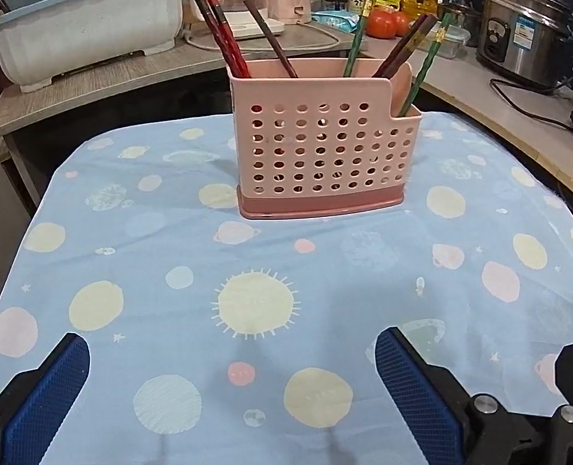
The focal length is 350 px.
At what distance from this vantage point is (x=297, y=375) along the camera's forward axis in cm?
23.9

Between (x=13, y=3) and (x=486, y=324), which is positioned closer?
(x=486, y=324)

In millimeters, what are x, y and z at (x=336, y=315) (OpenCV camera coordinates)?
(41, 66, 278)

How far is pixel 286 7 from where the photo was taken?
756mm

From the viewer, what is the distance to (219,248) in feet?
1.068

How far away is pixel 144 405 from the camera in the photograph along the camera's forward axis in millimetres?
212

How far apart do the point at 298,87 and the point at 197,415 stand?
259mm

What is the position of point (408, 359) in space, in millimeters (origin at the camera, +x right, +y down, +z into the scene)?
(37, 37, 95)

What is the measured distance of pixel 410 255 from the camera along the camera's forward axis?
32.7cm

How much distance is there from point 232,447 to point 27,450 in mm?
170

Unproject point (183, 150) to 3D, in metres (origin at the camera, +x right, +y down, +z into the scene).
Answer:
(-0.138, -0.112, 0.452)

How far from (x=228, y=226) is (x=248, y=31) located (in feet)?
1.710

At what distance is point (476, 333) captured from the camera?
0.264 meters

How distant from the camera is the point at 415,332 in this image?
267 millimetres

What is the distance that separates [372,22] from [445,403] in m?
0.959

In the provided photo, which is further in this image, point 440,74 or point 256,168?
point 440,74

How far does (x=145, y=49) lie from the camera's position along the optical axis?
60.2 centimetres

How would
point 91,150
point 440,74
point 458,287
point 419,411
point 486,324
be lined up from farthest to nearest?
point 440,74 → point 91,150 → point 458,287 → point 486,324 → point 419,411

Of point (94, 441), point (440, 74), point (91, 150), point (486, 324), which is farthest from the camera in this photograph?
point (440, 74)

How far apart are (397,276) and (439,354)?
0.083 m

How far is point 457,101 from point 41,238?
0.676 meters

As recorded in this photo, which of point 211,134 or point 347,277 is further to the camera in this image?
point 211,134

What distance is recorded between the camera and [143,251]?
0.318m
